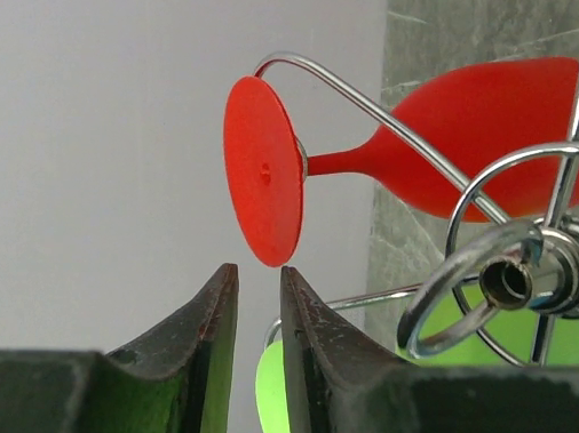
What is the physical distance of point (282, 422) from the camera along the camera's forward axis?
177 millimetres

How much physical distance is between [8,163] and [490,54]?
1.512ft

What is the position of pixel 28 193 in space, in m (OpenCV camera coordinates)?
(-0.231, -0.020, 0.381)

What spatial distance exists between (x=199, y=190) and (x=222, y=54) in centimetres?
14.2

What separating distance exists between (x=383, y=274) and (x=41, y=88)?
17.82 inches

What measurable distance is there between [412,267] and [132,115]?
37.0cm

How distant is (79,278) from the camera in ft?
1.38

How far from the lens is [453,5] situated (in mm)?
479

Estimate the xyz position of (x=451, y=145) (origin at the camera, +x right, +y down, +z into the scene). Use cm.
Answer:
(6.9, -3.0, 19.4)

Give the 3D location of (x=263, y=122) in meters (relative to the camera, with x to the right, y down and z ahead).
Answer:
(-0.010, -0.035, 0.169)

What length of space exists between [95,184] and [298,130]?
0.23 meters

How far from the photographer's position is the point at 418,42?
521mm

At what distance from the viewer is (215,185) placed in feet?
1.58

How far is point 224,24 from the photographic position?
0.45 meters

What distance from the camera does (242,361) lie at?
548 millimetres

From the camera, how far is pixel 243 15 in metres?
0.46

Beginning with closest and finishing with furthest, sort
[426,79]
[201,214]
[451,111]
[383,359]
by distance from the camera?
1. [383,359]
2. [451,111]
3. [201,214]
4. [426,79]

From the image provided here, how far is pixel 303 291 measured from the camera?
4.74 inches

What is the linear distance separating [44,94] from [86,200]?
0.10 m

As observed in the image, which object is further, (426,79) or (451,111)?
(426,79)

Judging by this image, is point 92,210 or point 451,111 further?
point 92,210

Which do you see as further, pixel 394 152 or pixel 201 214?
pixel 201 214

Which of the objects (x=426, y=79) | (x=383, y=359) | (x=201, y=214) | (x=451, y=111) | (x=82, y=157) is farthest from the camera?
(x=426, y=79)
